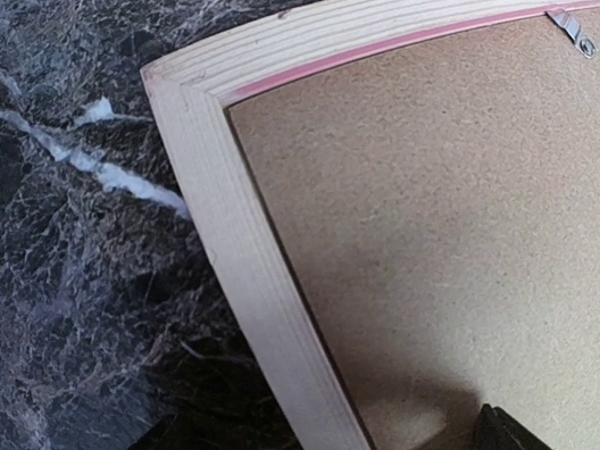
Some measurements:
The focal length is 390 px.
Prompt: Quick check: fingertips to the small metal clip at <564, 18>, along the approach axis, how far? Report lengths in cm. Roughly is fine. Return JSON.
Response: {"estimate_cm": 6}

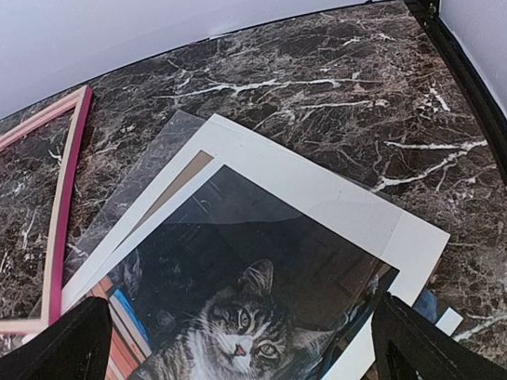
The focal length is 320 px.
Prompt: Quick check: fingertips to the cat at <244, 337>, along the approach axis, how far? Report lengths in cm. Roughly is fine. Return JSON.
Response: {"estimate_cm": 9}

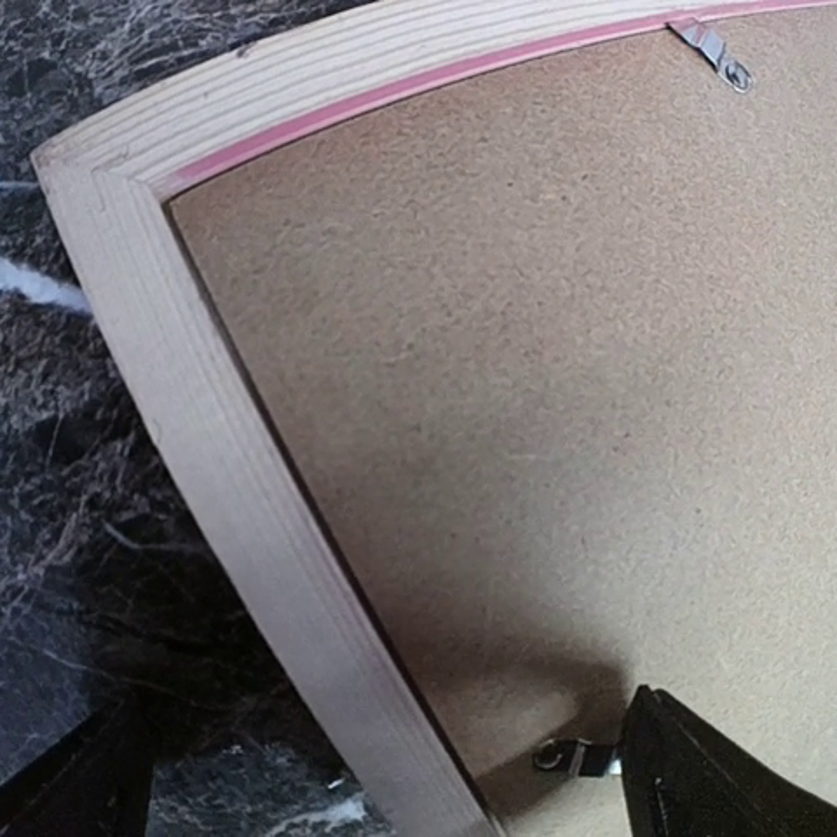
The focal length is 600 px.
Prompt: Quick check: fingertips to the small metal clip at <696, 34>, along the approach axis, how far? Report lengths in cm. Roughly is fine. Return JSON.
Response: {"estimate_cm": 6}

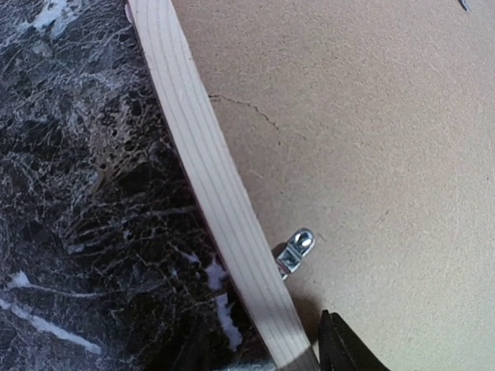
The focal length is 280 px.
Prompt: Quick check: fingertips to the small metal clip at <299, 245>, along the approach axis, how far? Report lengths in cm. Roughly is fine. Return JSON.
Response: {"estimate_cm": 2}

